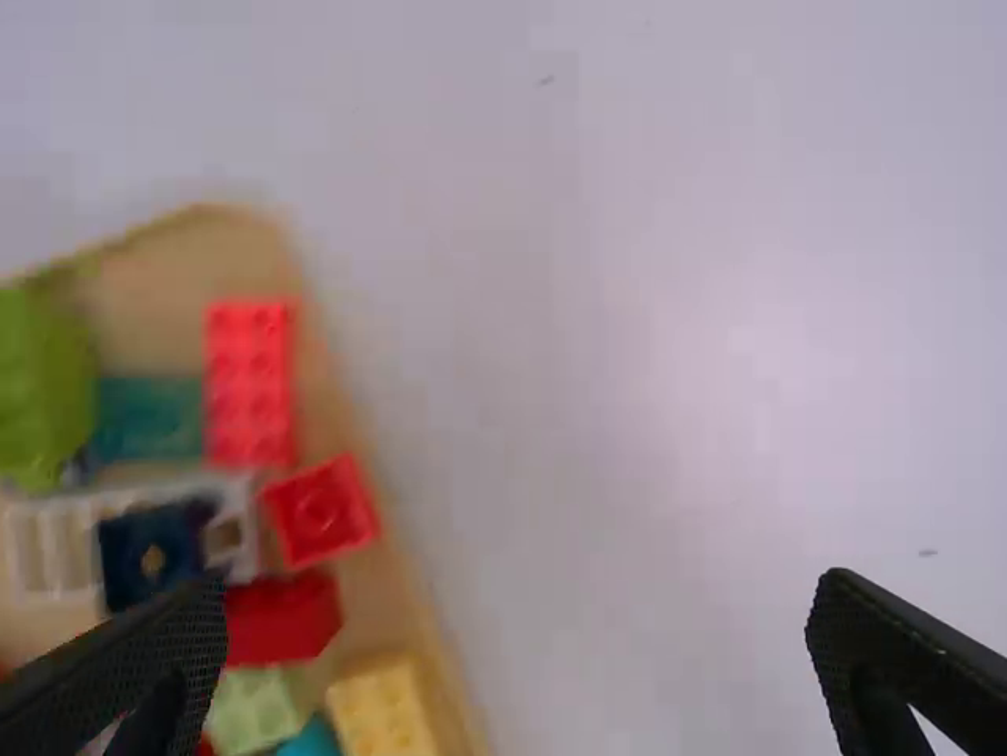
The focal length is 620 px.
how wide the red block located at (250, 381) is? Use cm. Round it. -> 3 cm, roughly.
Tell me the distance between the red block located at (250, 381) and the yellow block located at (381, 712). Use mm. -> Around 130 mm.
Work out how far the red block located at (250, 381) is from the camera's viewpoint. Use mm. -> I'd say 229 mm.
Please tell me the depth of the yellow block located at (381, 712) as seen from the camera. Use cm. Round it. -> The depth is 22 cm.
